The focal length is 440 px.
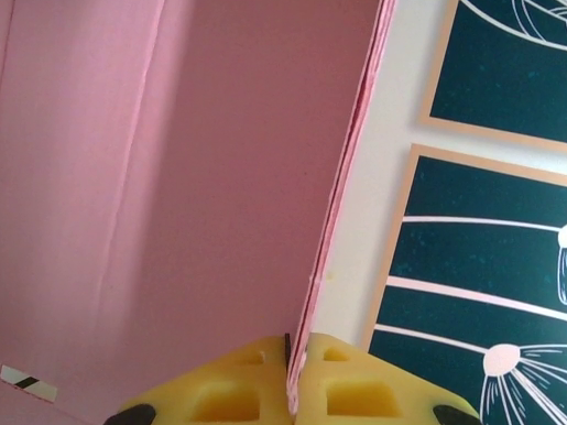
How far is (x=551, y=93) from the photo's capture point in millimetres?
439

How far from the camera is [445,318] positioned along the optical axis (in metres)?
0.48

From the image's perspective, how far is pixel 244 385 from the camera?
0.07m

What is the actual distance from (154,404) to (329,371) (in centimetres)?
2.9

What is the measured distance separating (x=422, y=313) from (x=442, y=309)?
2.1 centimetres

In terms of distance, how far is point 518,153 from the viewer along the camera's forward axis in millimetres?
451

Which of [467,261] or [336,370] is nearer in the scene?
[336,370]

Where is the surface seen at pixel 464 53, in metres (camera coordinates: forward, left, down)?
(0.459, -0.194, -0.171)

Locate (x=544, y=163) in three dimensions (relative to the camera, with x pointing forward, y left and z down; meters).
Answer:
(0.444, -0.269, -0.051)

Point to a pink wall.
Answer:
(172, 151)

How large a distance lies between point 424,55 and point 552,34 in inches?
4.94

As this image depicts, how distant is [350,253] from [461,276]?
0.12 m

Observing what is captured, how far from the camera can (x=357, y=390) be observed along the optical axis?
0.07 m

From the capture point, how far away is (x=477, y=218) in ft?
1.52

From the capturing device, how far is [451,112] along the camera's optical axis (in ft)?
1.53

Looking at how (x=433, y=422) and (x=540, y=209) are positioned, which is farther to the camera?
(x=540, y=209)

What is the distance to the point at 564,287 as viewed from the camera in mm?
445

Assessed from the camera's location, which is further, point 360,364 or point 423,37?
point 423,37
